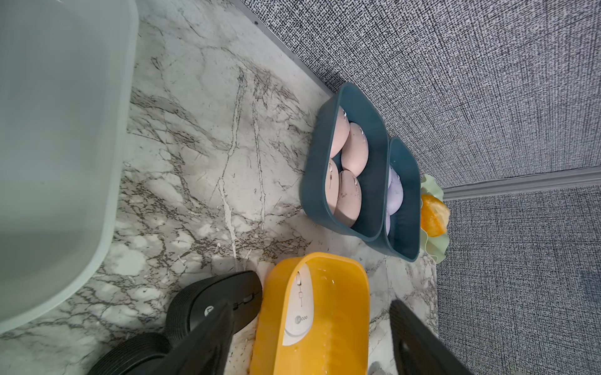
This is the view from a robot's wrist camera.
Input: Horizontally, is the gripper to the left or right of the black mouse @ (236,288) in the frame?
Output: Right.
Input: Quick one: in the image, is the translucent white tub @ (67,42) right of the black mouse @ (236,288) or left of it?
Output: Left.
Input: If someone slid the translucent white tub @ (67,42) over to the black mouse @ (236,288), would it travel up or down in the frame?
Output: Down.
